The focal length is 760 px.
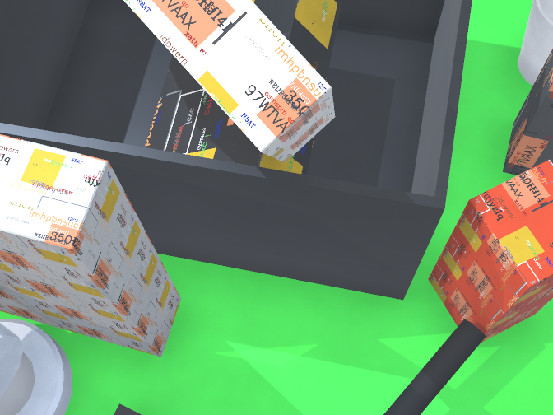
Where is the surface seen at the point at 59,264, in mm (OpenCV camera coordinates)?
(-134, 35, 463)

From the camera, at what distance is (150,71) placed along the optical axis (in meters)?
0.809

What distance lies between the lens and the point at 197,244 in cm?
68.1

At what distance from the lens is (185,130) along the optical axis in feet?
2.238

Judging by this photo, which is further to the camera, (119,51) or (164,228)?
(119,51)

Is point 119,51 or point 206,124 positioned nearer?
point 206,124

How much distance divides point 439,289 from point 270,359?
0.167m

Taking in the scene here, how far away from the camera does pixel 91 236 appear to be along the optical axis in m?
0.444

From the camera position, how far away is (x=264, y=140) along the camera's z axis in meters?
0.442

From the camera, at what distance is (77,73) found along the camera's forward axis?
81.1 cm

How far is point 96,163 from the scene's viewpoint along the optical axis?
44.0 cm

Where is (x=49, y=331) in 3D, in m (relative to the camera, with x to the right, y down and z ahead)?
(-0.213, 0.117, 0.704)

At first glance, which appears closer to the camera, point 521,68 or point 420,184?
point 420,184

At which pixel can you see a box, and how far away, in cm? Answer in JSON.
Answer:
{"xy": [25, 230], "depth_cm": 42.4}

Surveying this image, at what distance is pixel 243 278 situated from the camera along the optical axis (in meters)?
0.719

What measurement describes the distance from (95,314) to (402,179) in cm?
33.3

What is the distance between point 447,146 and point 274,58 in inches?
5.93

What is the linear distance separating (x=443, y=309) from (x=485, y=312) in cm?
9.3
